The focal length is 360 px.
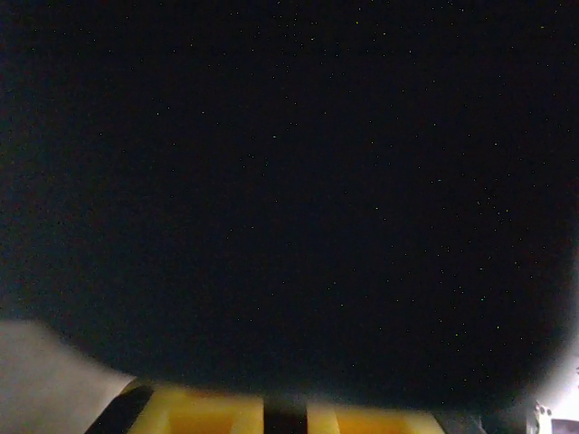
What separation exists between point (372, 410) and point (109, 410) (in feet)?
0.141

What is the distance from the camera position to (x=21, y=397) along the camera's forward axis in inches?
2.67

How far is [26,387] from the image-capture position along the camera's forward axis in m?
0.069

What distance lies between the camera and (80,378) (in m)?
0.080

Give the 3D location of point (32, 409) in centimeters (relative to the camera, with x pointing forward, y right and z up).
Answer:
(7.0, -5.0, -3.7)

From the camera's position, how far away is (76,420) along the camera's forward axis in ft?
0.258

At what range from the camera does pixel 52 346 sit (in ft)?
0.245

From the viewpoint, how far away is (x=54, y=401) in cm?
7.4

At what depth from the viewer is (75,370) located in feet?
0.260

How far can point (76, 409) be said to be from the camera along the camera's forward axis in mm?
79

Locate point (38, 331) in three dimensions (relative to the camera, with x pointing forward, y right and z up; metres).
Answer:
(0.072, -0.050, -0.023)

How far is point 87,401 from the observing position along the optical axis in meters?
0.082

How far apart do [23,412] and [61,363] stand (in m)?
0.010

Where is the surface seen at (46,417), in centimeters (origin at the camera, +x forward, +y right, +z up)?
(7.2, -4.9, -4.1)
